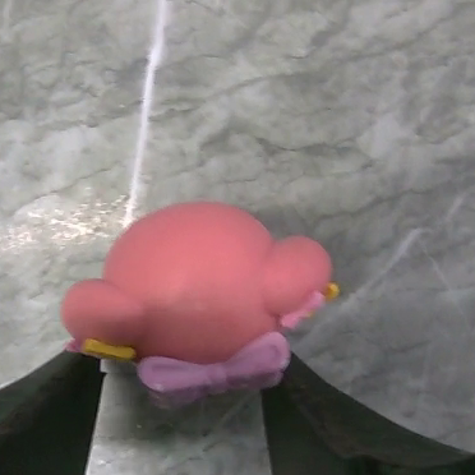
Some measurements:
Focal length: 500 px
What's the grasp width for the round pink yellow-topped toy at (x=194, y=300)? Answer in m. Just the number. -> 0.048
